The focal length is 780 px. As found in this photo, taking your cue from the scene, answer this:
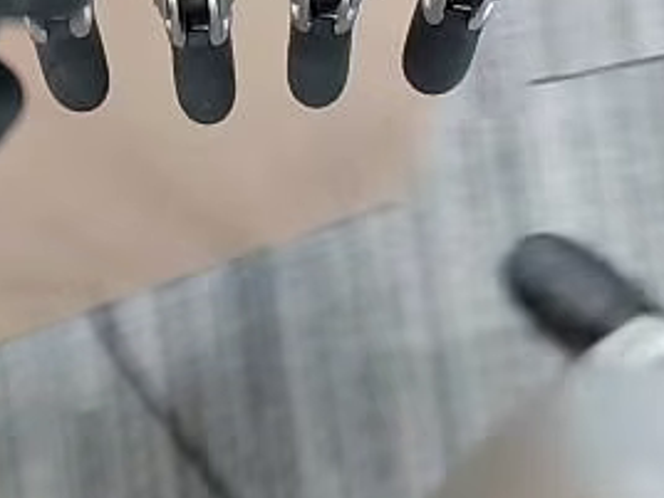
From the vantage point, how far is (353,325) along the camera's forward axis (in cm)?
63.2

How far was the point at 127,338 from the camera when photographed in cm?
62.5

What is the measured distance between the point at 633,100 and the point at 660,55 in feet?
0.13

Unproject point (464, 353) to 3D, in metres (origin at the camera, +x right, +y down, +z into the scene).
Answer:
(0.098, 0.081, 0.633)

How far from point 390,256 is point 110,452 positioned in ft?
0.91

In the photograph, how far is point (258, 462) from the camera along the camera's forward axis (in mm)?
616

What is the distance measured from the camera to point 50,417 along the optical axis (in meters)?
0.61

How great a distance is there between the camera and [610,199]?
2.151ft

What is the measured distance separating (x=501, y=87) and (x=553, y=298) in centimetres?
17.0

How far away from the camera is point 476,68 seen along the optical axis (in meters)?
0.66

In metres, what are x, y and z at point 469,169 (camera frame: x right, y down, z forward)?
(0.104, -0.062, 0.654)

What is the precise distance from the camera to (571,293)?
2.089ft

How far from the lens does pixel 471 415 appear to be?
629mm

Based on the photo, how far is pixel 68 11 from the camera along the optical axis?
6.3 centimetres

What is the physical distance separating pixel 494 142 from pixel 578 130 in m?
0.06

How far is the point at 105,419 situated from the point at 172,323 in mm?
98

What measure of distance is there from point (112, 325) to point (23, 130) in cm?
42.2

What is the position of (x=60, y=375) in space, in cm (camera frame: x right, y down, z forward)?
(-22.5, 10.6, 62.0)
